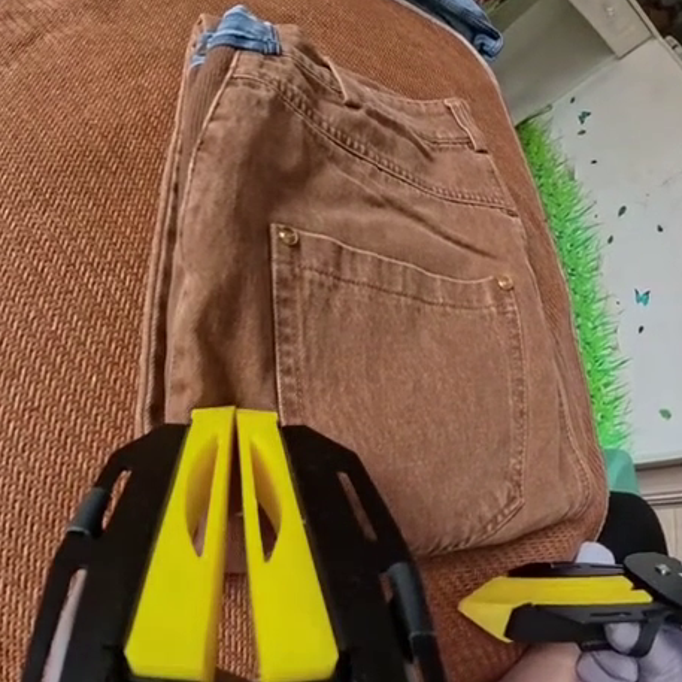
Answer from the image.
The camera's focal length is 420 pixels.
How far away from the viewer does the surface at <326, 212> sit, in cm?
Somewhere near 52.0 centimetres.
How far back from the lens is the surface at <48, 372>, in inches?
I'd estimate 13.2 inches.
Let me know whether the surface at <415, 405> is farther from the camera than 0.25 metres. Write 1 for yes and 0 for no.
1
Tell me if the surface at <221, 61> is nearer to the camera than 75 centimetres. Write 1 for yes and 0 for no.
1
